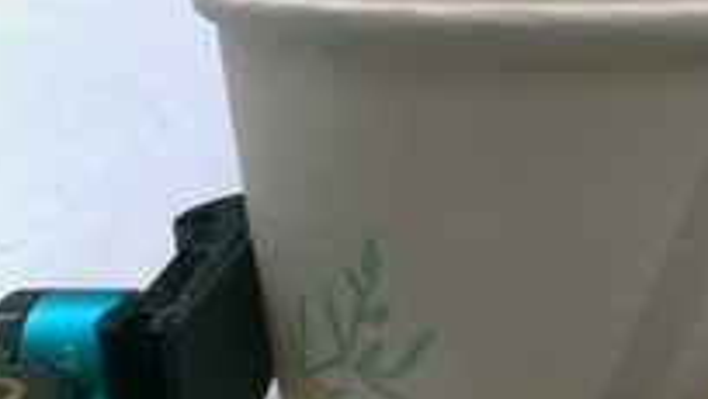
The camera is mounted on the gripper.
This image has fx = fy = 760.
Compared with the spot at (88,88), is the white paper cup near (529,275) farther from the camera? Format: JSON
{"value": false}
Tell me which of the spot at (116,175) and the spot at (661,220) sits nearer to the lens. Format: JSON
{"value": "spot at (661,220)"}
Where along the depth axis is the spot at (616,352), counting from the camera? Measure in m. Format: JSON
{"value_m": 0.063}
how far away is the spot at (681,307) from the camera in this shot
Measure in m. Format: JSON
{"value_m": 0.064}
Report the depth value at the spot at (647,154). Measure in m. Format: JSON
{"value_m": 0.057}
Could you work out the distance between the white paper cup near (529,275) and the spot at (661,220)? Measure in m. Format: JSON
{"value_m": 0.012}
If I drew a straight line from the spot at (116,175) to the spot at (681,307), how long would it be? Measure in m. Format: JSON
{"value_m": 0.280}
